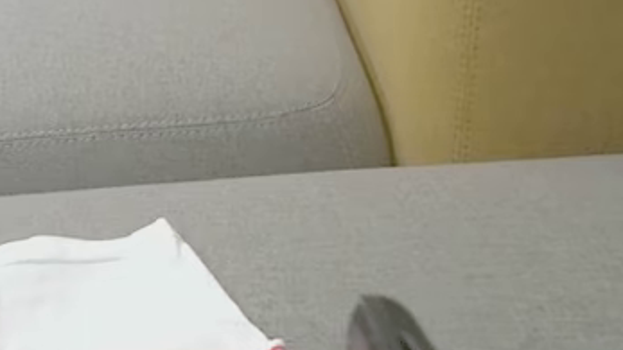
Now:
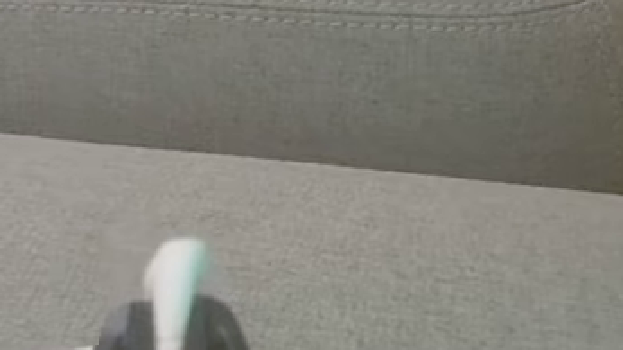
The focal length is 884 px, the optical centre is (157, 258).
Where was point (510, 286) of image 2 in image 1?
[289, 183]
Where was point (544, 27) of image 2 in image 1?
[299, 121]
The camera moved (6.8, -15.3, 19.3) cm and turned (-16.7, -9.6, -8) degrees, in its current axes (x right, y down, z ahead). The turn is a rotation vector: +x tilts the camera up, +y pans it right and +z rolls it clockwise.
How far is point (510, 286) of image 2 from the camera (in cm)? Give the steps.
Same point in image 1: (289, 183)
Lens distortion: small
With the camera's turn undone = (289, 183) rotated by (16.7, 9.6, 8) degrees = (491, -67)
Disparity in y = -67 - 286 = -353 px
Pixels from centre = -67 - 258 = -325 px
Depth = (focal length * move down - pixels from centre * move ahead) / disparity = (884 * (-15.3) - (-325) * 19.3) / (-353) = (-13525.2 - (-6272.5)) / (-353) = -7252.7 / (-353) = 20.5 cm
